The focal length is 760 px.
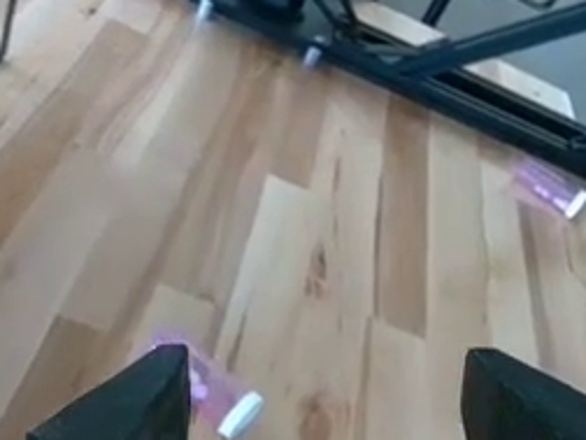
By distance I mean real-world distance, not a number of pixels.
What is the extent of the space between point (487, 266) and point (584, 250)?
13.0cm

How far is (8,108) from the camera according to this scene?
503mm

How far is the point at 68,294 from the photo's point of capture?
41.2 centimetres

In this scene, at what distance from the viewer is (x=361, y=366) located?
0.460 metres

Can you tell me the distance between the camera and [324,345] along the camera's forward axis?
0.462 metres

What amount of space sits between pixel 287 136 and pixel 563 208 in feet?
0.912

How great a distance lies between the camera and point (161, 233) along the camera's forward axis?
0.475 meters

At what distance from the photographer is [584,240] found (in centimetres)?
68.0

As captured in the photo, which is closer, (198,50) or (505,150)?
(198,50)

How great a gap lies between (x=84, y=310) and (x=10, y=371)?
0.185ft

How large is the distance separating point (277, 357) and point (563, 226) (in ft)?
1.175

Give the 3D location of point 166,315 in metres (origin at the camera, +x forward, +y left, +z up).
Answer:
(0.429, 0.073, -0.055)

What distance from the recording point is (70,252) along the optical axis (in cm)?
43.5

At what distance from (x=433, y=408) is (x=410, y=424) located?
0.079 ft

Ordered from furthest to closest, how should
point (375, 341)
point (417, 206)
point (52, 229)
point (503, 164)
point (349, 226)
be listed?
1. point (503, 164)
2. point (417, 206)
3. point (349, 226)
4. point (375, 341)
5. point (52, 229)

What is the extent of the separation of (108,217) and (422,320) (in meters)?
0.220

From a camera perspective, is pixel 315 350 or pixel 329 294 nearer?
pixel 315 350

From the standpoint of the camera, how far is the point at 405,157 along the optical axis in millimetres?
661

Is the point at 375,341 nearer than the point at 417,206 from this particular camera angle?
Yes

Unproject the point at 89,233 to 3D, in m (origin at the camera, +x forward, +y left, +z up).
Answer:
(0.450, 0.123, -0.009)

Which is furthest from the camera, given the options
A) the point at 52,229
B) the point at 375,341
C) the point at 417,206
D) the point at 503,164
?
the point at 503,164

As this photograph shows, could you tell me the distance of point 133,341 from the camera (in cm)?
40.8

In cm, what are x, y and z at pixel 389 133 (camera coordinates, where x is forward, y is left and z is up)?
(67.7, -8.5, 7.6)
